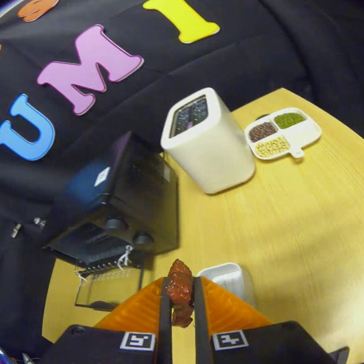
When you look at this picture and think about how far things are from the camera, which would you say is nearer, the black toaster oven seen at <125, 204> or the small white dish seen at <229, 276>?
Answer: small white dish
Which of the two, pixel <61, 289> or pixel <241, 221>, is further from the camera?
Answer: pixel <61, 289>
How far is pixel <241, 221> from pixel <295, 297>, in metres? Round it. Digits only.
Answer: 0.17
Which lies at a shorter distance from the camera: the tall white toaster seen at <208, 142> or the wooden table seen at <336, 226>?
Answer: wooden table
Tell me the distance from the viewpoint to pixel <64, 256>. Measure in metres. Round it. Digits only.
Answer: 0.44
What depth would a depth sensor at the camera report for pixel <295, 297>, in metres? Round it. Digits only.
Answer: 0.19
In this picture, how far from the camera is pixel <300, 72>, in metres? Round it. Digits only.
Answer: 0.59
